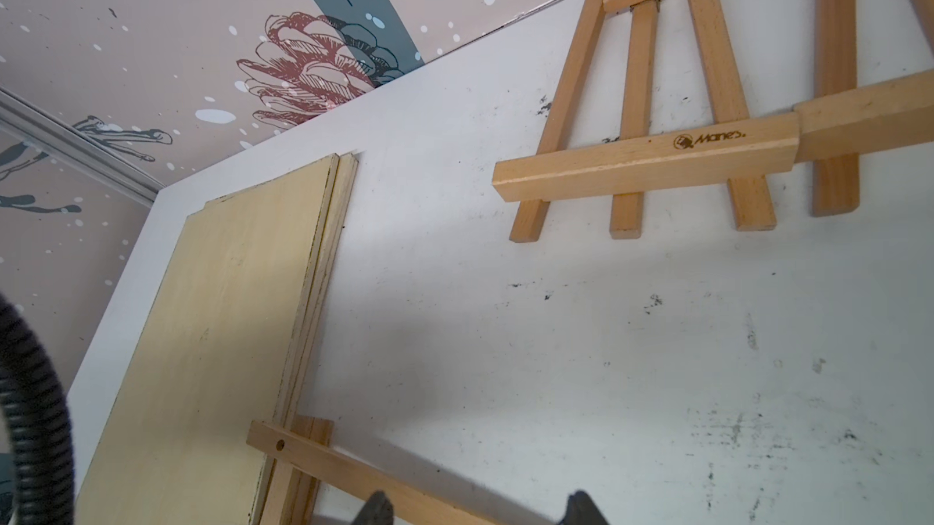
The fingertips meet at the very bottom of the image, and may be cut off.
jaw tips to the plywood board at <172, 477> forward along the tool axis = 199 millimetres
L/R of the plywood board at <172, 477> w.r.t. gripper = left
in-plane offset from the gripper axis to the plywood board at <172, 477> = left: 300 millimetres / down: 236 millimetres
